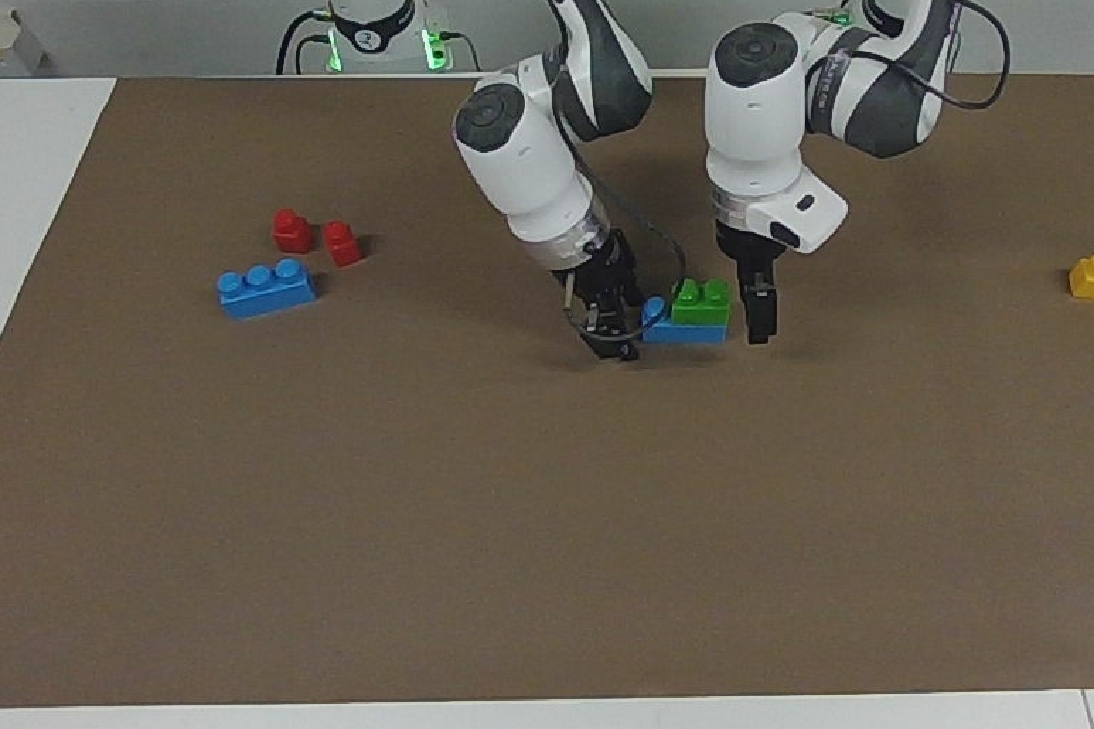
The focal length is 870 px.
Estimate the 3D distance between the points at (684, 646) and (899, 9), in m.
0.929
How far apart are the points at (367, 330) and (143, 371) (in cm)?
24.3
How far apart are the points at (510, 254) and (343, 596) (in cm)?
41.8
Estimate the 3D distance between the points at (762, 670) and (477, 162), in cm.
52.8
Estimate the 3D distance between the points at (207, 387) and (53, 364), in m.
0.177
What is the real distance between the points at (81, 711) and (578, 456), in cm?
48.9
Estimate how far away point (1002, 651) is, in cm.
80.6
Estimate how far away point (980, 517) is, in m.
0.884
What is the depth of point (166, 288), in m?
1.023
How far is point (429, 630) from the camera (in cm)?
81.4
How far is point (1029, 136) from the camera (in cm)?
118.1
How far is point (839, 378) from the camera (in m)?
0.972
